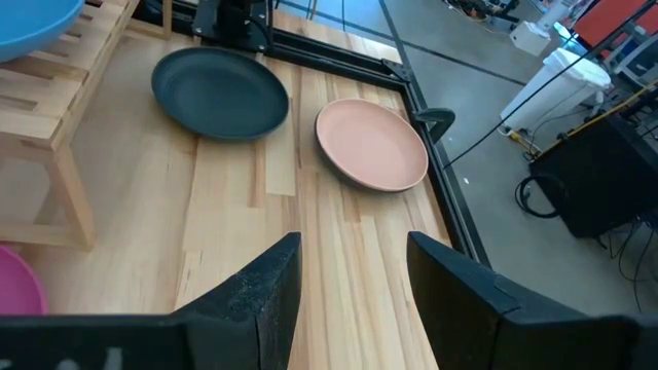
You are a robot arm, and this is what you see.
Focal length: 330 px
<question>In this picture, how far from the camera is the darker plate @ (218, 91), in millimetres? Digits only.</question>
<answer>513</answer>
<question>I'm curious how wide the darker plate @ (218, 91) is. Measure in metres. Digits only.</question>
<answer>0.19</answer>
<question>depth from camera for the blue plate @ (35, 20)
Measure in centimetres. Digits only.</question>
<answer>24</answer>
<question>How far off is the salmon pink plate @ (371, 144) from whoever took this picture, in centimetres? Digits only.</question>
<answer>59</answer>
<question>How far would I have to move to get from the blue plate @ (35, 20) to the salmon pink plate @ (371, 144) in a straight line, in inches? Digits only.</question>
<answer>18</answer>
